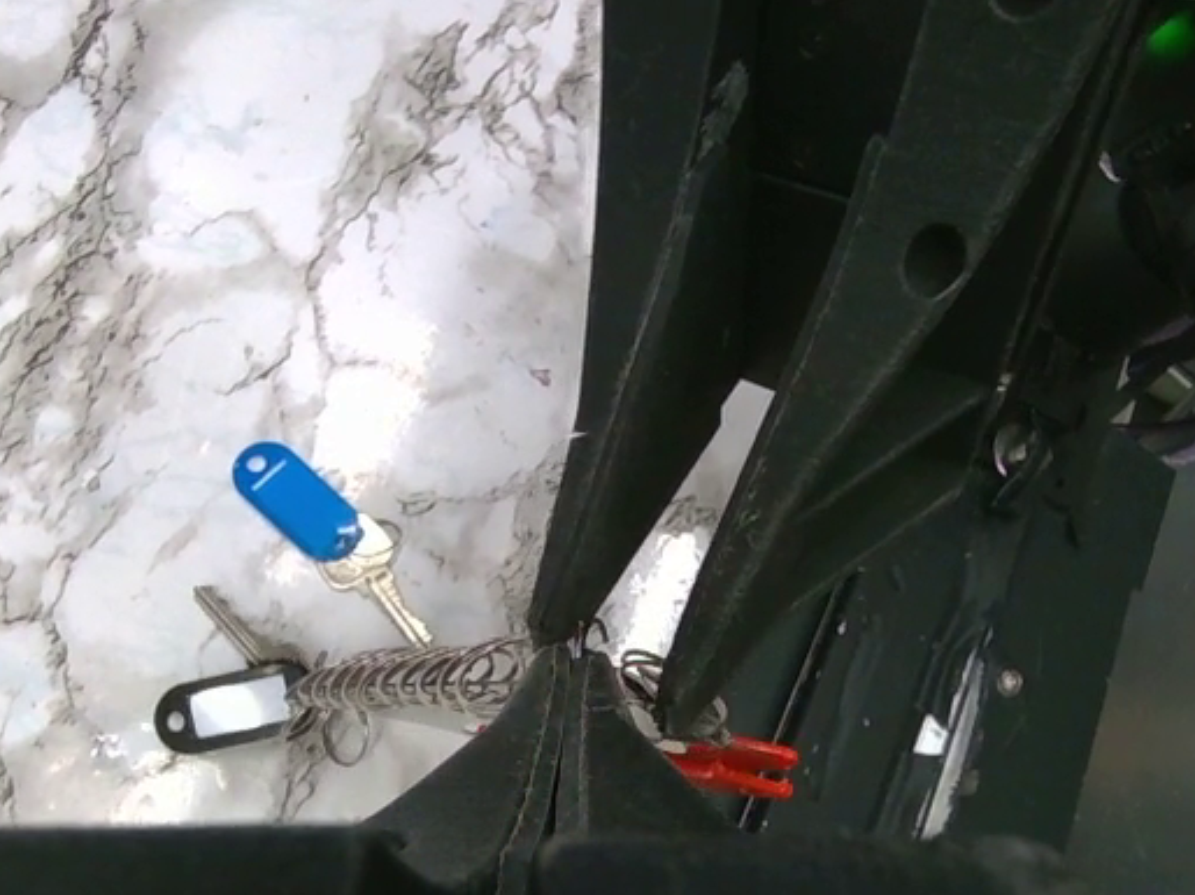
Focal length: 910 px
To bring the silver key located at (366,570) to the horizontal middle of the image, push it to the right.
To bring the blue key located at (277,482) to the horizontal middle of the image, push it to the right.
